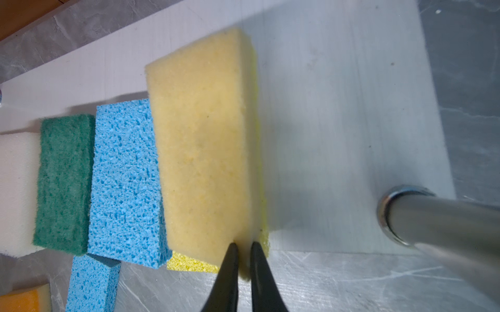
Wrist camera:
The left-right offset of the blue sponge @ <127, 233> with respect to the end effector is 0.090 meters to the left.
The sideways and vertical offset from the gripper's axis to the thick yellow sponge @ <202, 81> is 0.024 meters to the left and 0.075 meters up.
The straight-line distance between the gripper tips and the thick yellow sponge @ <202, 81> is 0.095 meters.
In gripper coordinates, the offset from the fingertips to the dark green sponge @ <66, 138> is 0.163 meters to the left, 0.024 meters up and 0.091 meters forward.
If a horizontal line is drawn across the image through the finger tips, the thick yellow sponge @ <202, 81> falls above it.
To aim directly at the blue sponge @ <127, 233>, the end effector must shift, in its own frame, down.
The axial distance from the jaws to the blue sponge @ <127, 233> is 0.036 meters.
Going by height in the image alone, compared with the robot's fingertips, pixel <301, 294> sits lower.
